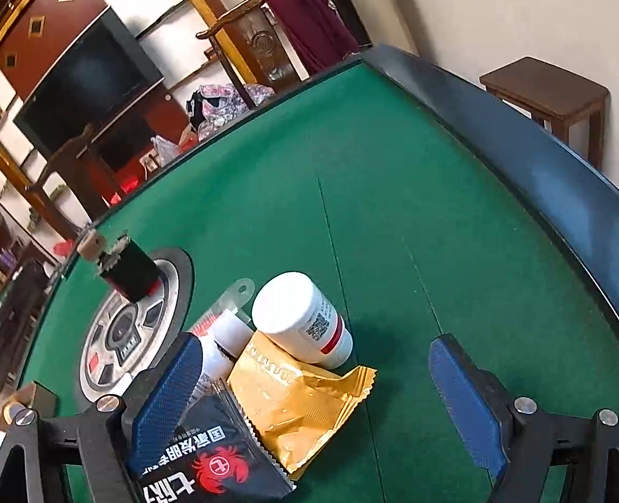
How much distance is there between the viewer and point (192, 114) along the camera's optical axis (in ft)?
5.88

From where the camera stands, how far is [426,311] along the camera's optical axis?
0.17 m

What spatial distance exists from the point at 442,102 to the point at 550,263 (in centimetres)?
21.1

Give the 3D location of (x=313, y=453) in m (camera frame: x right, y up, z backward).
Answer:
(0.001, -0.095, -0.132)

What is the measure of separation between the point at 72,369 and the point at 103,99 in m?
2.14

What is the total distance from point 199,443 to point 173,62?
90.27 inches

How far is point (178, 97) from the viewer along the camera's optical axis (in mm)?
1953

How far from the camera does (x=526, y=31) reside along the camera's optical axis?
743 millimetres

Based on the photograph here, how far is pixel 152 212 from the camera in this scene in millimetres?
513

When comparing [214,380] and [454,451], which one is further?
[214,380]

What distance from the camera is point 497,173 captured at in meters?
0.20

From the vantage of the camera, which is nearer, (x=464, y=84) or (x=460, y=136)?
(x=460, y=136)

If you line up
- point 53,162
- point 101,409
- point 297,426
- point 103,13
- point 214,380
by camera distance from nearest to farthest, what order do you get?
point 101,409
point 297,426
point 214,380
point 53,162
point 103,13

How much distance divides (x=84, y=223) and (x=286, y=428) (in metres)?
3.13

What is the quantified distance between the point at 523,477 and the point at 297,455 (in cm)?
11.9

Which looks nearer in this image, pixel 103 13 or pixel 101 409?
pixel 101 409

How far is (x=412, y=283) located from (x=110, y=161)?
8.568ft

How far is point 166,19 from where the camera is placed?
1.56 meters

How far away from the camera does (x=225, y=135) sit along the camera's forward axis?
0.58 meters

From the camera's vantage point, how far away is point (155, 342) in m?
0.27

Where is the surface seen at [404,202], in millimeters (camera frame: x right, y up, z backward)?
(70, 36, -234)

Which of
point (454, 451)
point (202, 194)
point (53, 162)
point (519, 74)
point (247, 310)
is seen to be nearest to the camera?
point (454, 451)

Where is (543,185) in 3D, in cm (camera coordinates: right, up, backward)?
(15.0, 4.2, -16.8)
